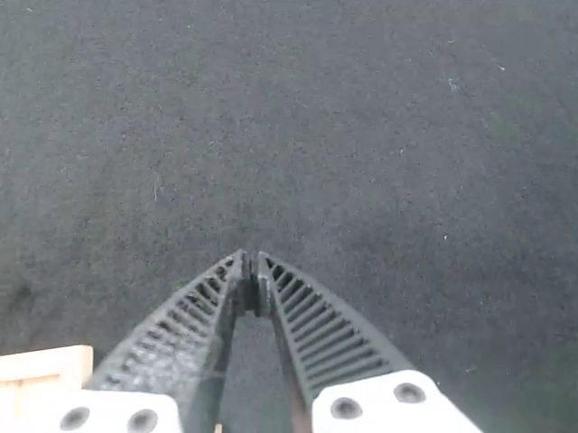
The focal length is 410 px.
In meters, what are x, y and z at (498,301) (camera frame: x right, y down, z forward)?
(0.090, 0.038, 0.172)

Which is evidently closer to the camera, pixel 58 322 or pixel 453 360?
pixel 453 360

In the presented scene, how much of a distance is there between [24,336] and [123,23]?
0.189 meters

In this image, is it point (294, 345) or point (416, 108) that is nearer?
point (294, 345)

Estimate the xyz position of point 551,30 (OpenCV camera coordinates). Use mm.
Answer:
(145, -97, 221)

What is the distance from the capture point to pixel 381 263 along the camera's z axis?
0.601ft

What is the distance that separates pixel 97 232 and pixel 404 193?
15.0 centimetres

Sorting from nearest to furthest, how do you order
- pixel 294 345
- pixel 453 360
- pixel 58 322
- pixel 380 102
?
pixel 294 345 < pixel 453 360 < pixel 58 322 < pixel 380 102

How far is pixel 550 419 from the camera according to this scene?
0.506ft

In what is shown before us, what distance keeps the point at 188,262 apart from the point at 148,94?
10.4 cm

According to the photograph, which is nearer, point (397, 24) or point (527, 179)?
point (527, 179)

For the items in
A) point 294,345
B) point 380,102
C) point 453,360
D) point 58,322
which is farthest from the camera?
point 380,102

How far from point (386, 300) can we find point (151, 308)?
0.105 meters

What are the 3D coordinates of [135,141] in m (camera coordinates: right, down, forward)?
(-0.080, -0.037, 0.222)

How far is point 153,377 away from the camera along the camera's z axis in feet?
0.270

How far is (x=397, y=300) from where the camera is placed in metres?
0.177

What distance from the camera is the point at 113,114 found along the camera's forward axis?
9.08 inches

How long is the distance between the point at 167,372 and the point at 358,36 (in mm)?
210

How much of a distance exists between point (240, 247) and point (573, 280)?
14.4cm

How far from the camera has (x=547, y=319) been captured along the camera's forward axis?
0.550 ft

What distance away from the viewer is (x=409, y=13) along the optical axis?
23.6 centimetres

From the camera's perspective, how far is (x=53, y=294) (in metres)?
0.194

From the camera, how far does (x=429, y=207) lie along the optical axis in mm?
191
